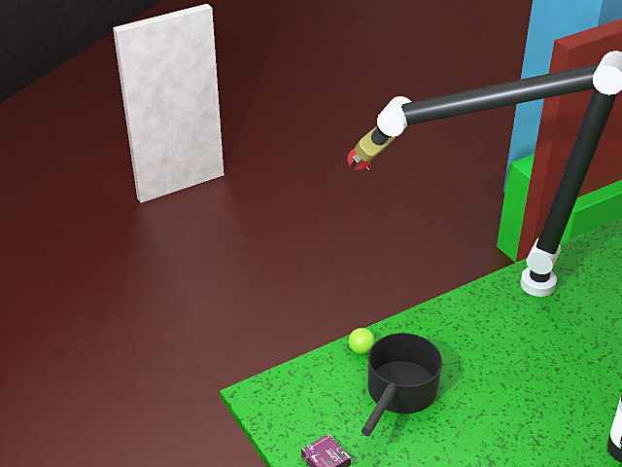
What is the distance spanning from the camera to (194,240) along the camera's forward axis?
12.977 ft

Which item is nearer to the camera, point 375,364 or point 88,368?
point 375,364

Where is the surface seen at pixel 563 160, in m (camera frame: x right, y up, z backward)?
(0.865, 0.252, -3.310)

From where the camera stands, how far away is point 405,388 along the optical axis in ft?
7.091

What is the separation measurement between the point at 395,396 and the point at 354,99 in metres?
2.823

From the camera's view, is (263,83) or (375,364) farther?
(263,83)

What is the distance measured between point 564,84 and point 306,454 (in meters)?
0.991

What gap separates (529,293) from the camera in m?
2.528

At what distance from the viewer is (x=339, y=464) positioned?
2.076 meters

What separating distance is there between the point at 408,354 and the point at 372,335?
99 millimetres

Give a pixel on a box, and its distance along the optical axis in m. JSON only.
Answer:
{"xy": [326, 453], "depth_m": 2.096}

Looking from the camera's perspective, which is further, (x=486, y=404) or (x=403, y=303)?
(x=403, y=303)

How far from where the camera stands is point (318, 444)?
2117 millimetres

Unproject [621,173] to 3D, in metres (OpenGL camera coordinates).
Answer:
(1.141, 0.220, -3.547)

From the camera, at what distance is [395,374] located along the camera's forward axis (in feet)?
7.577

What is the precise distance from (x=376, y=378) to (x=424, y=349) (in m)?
0.166

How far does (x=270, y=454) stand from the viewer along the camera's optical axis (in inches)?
83.83

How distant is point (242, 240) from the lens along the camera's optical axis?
3.955 metres
